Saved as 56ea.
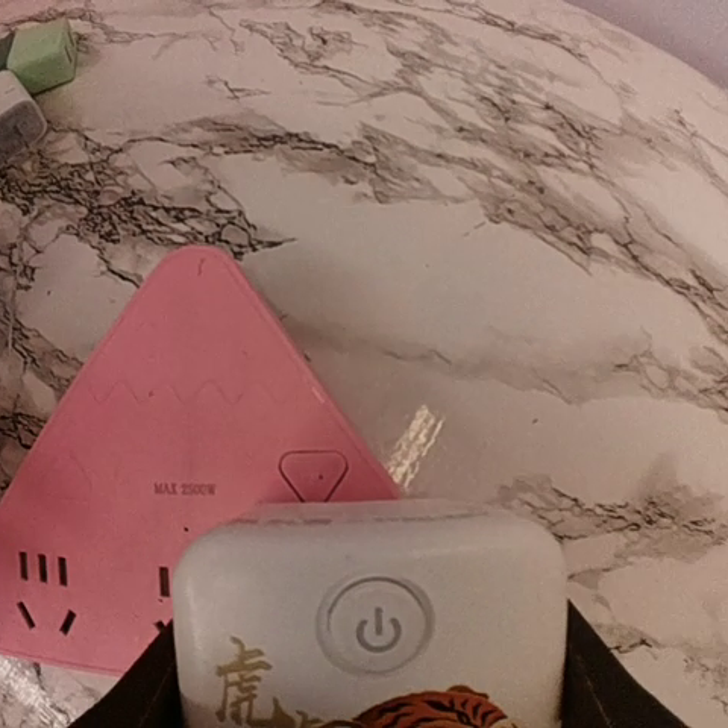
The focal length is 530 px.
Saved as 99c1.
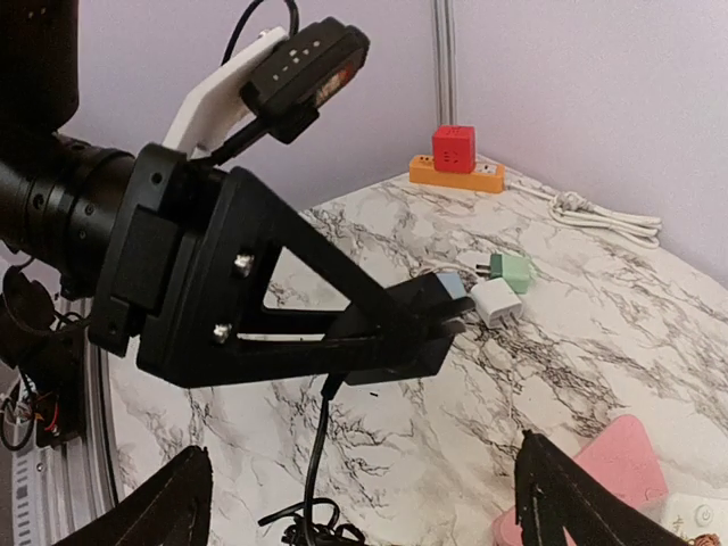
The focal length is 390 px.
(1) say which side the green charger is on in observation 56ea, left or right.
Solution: Left.
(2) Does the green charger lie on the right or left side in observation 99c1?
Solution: Right.
